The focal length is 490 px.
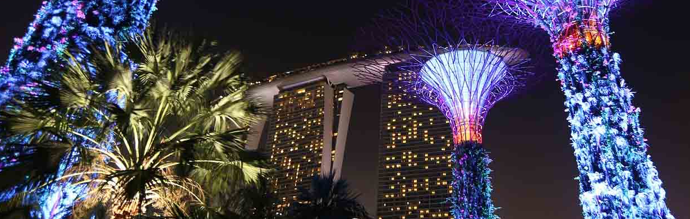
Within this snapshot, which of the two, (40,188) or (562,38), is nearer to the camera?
(40,188)

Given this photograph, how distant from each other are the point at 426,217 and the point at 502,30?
4902 cm

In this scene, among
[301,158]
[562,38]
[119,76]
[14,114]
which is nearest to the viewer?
[14,114]

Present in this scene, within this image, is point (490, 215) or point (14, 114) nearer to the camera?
point (14, 114)

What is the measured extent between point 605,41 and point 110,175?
7.46 meters

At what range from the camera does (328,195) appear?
17.3 metres

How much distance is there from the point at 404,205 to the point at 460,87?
4728 centimetres

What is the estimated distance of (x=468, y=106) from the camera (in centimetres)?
1550

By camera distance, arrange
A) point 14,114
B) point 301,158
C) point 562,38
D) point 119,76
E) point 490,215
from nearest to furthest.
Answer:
point 14,114
point 119,76
point 562,38
point 490,215
point 301,158

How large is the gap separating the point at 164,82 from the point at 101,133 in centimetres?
116

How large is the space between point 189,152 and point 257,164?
43.1 inches

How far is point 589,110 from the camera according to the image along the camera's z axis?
7.18m

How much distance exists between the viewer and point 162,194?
6823 mm

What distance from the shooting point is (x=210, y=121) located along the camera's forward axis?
799 cm

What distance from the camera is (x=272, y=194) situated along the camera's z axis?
11.8 meters

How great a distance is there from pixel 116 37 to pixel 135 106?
0.93 metres

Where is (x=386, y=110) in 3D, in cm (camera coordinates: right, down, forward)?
(563, 12, 6311)

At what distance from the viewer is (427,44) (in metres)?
15.5

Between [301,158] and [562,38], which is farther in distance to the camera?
[301,158]

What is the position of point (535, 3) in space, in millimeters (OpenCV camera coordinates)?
(3746, -2090, 9190)

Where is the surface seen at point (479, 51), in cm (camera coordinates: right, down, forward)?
(443, -190, 1560)

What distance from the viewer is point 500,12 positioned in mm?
10735

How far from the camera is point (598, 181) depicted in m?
6.74
